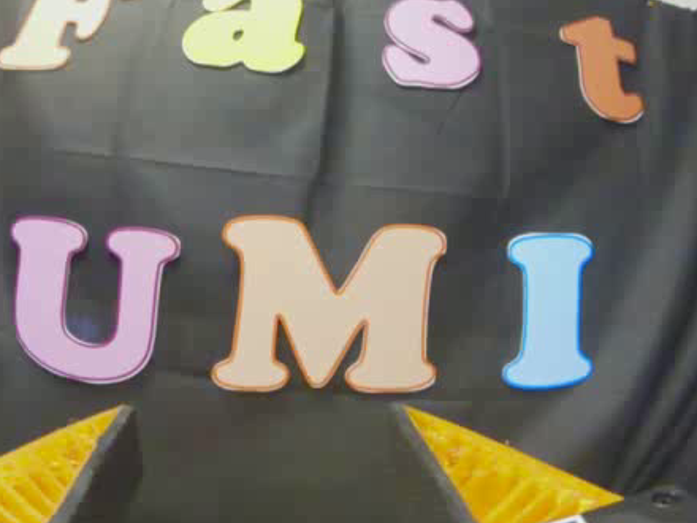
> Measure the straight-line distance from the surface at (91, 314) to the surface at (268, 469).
40.1 centimeters.
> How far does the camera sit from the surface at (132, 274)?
77.2 centimeters.
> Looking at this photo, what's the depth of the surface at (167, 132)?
82.7 centimeters.
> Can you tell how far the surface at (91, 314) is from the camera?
75.8 centimeters.
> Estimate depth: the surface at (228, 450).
75.2 centimeters.
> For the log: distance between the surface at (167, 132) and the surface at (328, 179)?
29.6 centimeters.
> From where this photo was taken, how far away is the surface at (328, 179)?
84.4 centimeters.
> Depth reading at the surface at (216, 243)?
80.3 centimeters.
